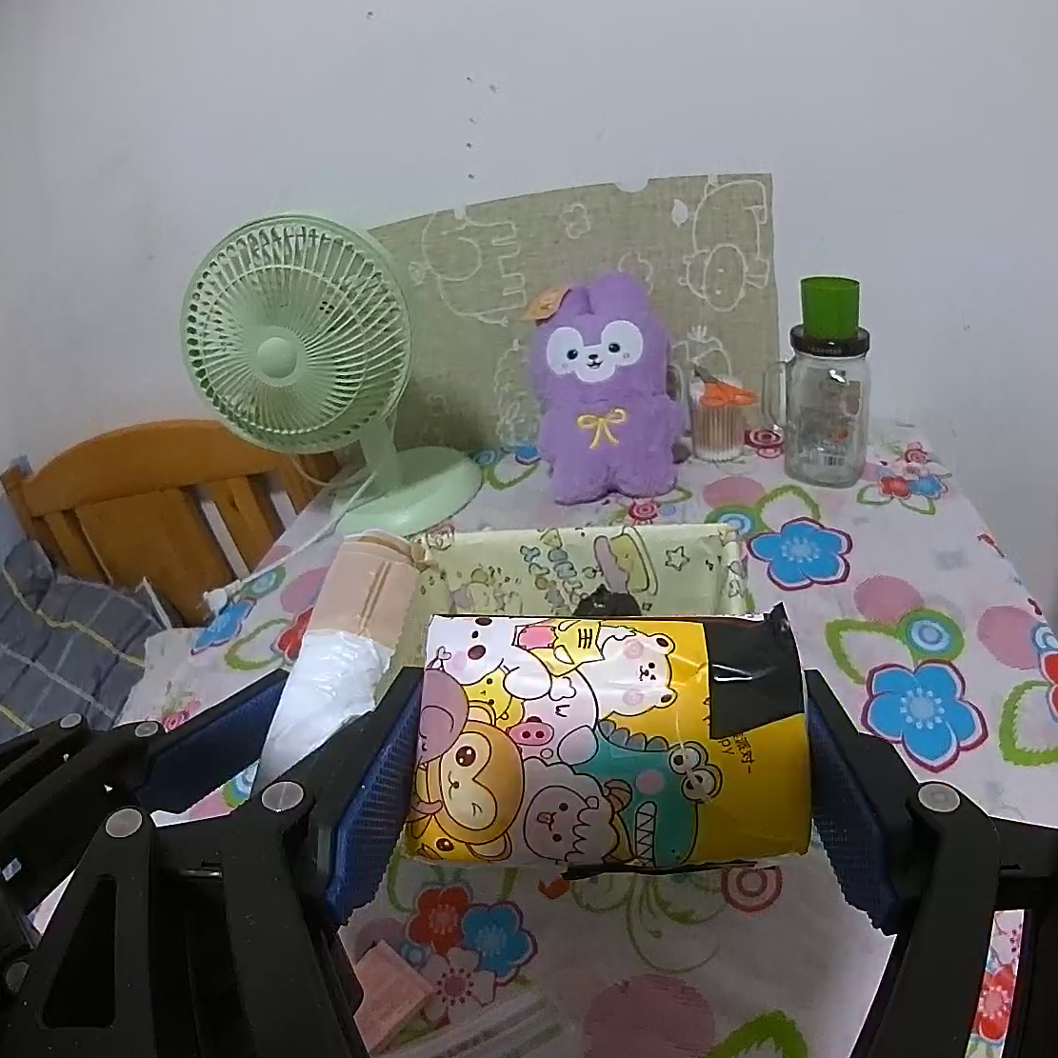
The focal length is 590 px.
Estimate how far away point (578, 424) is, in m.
0.528
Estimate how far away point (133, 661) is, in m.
0.710
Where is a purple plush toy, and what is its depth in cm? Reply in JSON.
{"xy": [612, 423], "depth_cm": 52.2}
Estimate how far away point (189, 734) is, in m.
0.106
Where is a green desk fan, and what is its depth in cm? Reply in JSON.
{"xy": [294, 315], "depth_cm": 38.4}
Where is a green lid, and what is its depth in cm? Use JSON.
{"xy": [829, 298], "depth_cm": 43.9}
